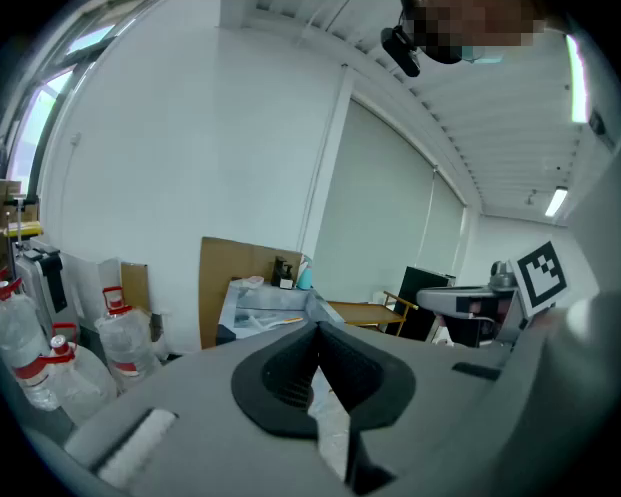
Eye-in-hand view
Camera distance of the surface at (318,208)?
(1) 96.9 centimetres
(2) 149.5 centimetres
(1)
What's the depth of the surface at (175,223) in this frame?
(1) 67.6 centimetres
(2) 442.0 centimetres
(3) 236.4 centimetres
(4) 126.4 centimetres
(1)
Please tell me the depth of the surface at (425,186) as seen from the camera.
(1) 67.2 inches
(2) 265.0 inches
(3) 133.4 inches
(1)
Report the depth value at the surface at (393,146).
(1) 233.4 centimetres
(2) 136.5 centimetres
(2)
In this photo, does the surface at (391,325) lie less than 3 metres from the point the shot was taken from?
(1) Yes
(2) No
(1)
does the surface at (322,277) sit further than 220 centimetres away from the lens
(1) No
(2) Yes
(1)
